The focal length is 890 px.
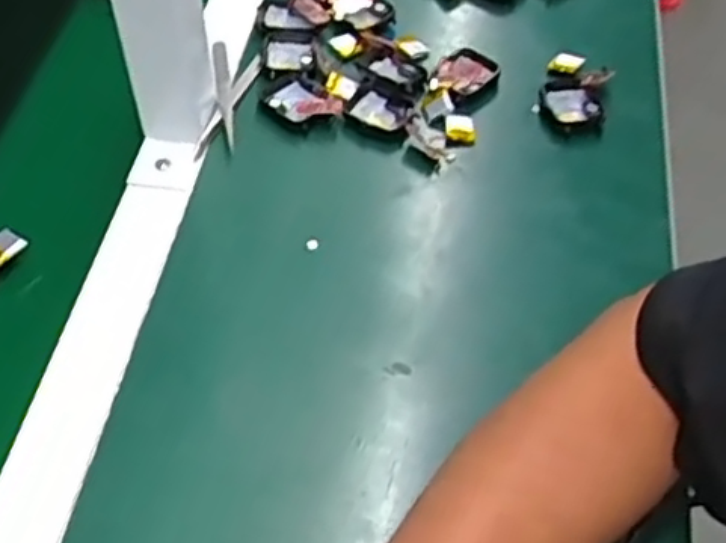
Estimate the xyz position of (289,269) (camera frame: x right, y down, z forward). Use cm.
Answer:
(-4.3, -0.1, 51.9)

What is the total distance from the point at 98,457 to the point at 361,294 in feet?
0.545

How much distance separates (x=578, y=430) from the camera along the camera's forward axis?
38.0cm

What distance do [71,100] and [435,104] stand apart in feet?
0.806

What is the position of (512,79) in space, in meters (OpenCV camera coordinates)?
(0.102, -0.131, 0.610)

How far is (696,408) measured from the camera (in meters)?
0.368

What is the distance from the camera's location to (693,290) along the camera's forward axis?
0.384m

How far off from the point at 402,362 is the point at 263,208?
0.134 m

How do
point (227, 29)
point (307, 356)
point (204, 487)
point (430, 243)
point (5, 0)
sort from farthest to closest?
1. point (227, 29)
2. point (5, 0)
3. point (430, 243)
4. point (307, 356)
5. point (204, 487)

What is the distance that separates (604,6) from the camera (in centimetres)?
63.5

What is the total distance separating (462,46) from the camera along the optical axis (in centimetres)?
62.2

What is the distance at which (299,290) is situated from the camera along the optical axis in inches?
20.10

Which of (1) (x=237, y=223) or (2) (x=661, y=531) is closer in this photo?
(2) (x=661, y=531)

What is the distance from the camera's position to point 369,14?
64.4 centimetres

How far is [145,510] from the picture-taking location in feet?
1.404

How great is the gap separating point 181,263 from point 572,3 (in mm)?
346

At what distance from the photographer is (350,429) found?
455 millimetres

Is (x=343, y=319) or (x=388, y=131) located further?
(x=388, y=131)

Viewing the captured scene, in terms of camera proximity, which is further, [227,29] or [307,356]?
[227,29]

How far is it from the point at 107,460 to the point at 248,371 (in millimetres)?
84

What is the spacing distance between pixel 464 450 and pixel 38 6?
423 mm

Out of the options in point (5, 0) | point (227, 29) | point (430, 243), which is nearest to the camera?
point (430, 243)

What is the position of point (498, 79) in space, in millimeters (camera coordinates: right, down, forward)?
(92, -130, 607)
